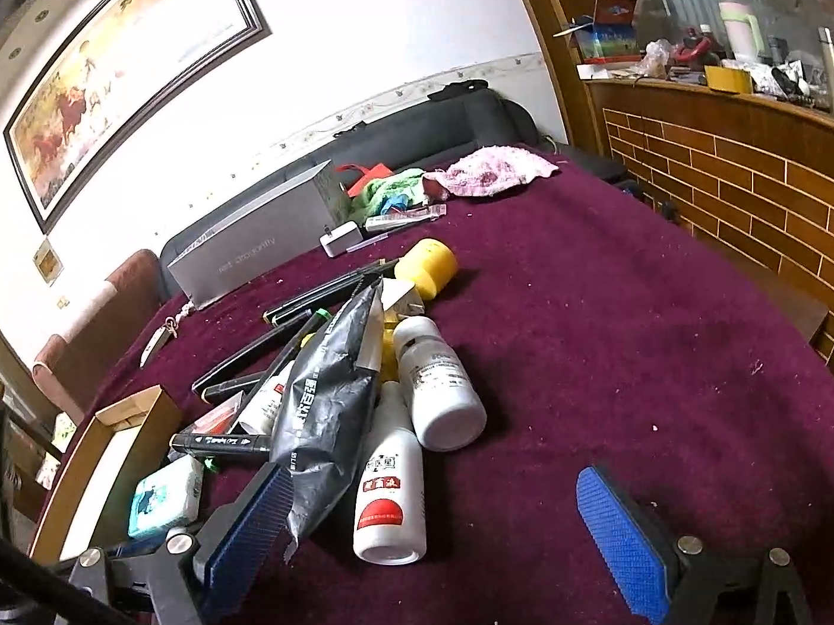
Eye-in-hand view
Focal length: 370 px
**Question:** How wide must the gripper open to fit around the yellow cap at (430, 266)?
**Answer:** From the image, the width of the yellow cap at (430, 266) is estimated at 4.0 centimeters.

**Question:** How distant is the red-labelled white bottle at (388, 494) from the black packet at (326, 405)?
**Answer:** The straight-line distance between the black packet at (326, 405) and the red-labelled white bottle at (388, 494) is 4.6 centimeters.

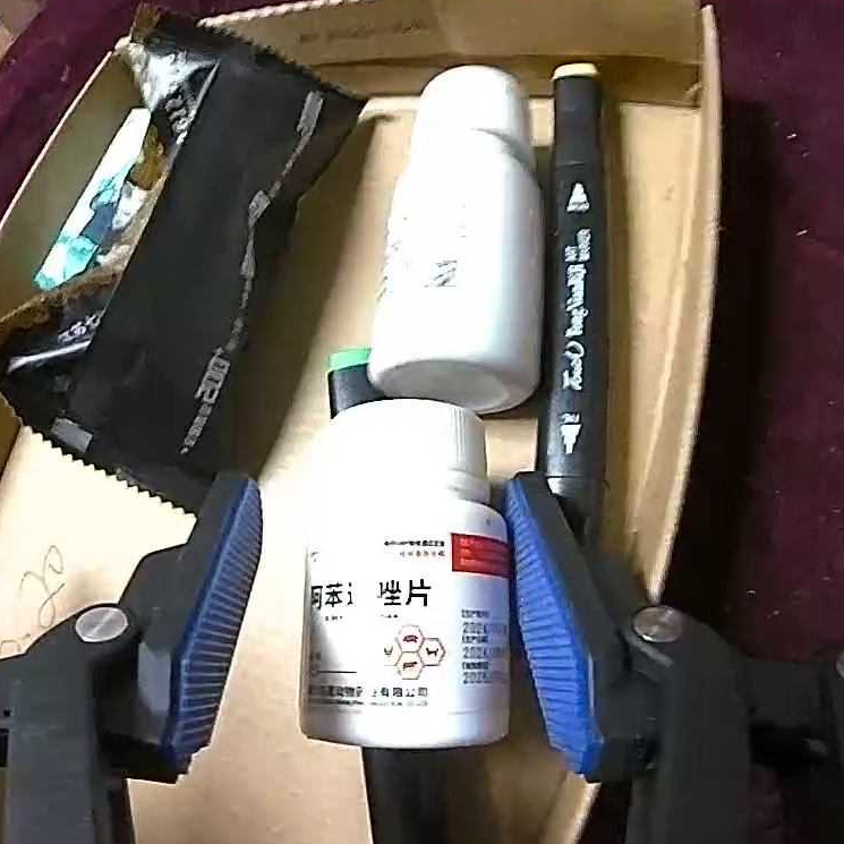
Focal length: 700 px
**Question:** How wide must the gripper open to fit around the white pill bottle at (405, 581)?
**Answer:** From the image, the width of the white pill bottle at (405, 581) is estimated at 3.3 centimeters.

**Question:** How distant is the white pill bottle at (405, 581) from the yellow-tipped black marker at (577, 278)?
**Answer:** The straight-line distance between the yellow-tipped black marker at (577, 278) and the white pill bottle at (405, 581) is 7.1 centimeters.

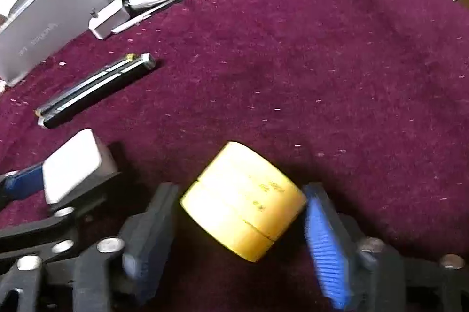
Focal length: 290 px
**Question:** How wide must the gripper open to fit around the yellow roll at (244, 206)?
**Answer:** From the image, the width of the yellow roll at (244, 206) is estimated at 3.7 centimeters.

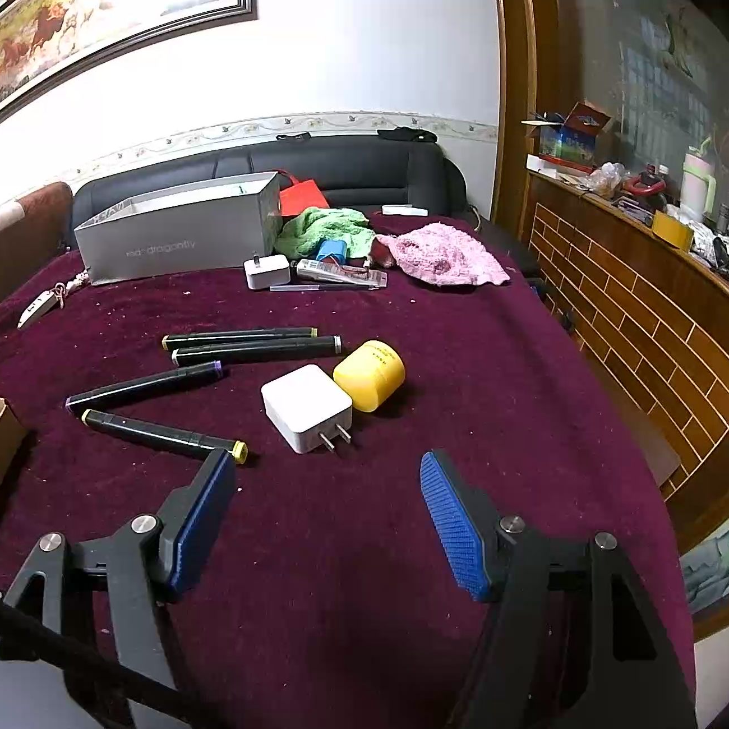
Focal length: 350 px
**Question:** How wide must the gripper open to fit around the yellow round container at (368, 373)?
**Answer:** From the image, the width of the yellow round container at (368, 373) is estimated at 4.2 centimeters.

